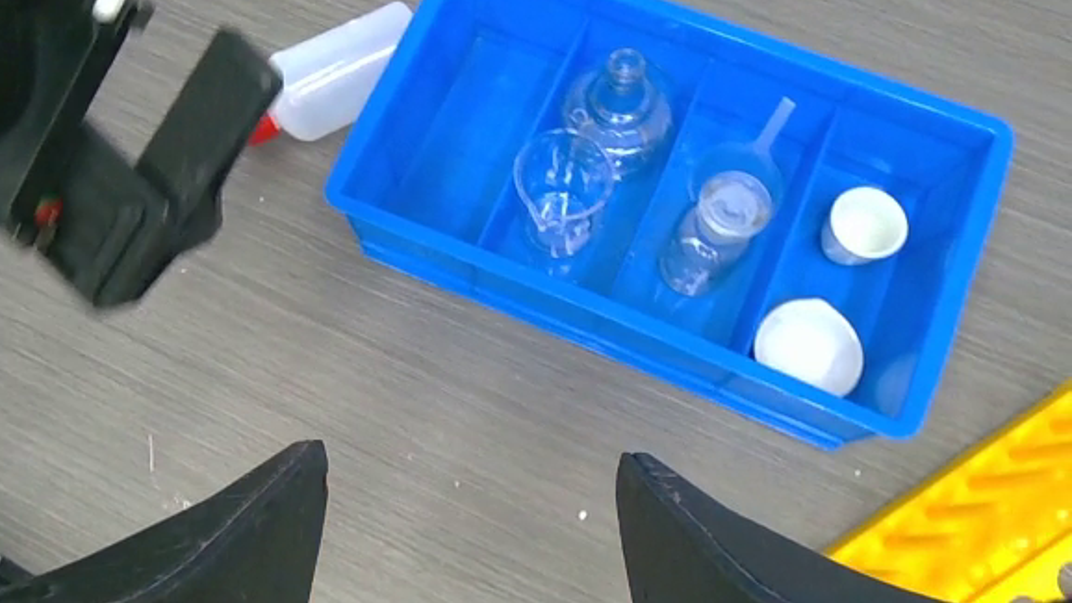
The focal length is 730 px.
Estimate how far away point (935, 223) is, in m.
0.433
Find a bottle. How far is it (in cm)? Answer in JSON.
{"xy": [332, 69], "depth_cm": 47.0}
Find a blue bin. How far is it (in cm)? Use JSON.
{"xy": [512, 23], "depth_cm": 49.1}
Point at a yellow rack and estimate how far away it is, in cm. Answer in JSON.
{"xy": [980, 537], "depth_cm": 41.6}
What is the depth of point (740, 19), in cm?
52.0
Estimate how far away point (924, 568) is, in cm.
41.7
